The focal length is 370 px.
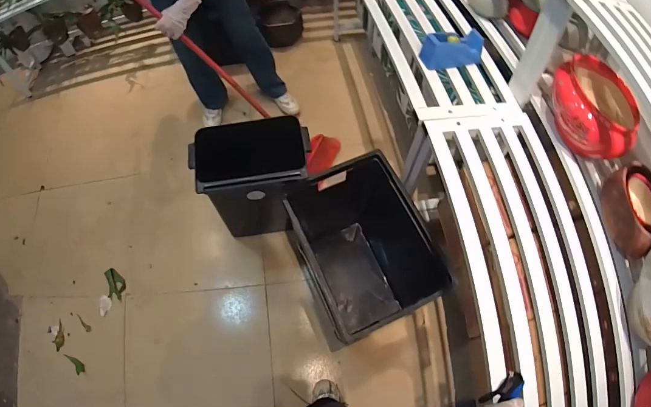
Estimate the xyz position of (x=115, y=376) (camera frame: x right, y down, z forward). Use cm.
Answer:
(-78.2, 69.6, 117.1)

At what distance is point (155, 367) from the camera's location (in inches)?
47.51

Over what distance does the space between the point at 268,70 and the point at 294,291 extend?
0.983m

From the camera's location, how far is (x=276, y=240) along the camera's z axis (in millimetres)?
1471

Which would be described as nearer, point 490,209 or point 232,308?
point 490,209

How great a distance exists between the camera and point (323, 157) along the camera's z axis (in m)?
1.550

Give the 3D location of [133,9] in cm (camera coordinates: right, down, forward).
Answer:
(-101.2, -108.6, 165.3)

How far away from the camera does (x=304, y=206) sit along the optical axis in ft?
4.351

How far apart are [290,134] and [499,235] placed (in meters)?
0.657

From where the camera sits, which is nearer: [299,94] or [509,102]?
[509,102]

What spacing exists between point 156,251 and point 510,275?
1.314 m

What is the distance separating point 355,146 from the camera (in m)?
1.647

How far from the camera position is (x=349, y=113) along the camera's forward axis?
173.6 centimetres

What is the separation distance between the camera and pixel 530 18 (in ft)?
3.152

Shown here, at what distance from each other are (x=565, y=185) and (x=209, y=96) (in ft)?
4.787

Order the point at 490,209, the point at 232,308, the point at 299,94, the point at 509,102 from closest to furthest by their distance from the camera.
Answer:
1. the point at 490,209
2. the point at 509,102
3. the point at 232,308
4. the point at 299,94

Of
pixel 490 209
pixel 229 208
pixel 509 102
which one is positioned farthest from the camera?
pixel 229 208

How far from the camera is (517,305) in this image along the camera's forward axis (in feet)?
2.339

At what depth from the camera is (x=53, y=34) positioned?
4.937 ft

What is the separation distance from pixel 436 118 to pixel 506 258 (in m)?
0.395

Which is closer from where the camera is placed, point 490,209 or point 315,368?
point 490,209

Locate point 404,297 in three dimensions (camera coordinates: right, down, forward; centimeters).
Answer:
(30.4, 34.5, 134.2)

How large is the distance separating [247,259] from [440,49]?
3.393ft
